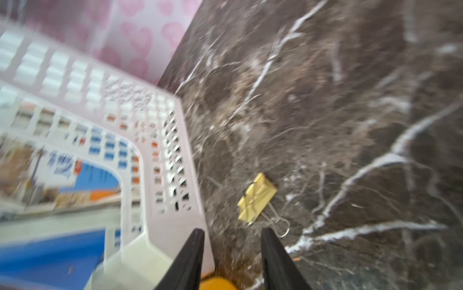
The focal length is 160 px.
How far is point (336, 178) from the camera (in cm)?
15.0
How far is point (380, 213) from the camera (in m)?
0.13
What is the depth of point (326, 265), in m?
0.14
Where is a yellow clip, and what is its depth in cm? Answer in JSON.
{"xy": [261, 190], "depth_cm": 17.6}
